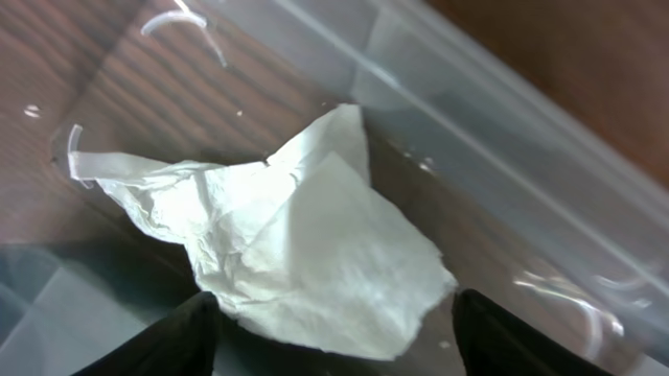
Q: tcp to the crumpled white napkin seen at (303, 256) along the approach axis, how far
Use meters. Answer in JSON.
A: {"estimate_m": 0.048}
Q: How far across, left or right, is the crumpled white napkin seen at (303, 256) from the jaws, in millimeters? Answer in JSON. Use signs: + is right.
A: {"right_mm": -14}
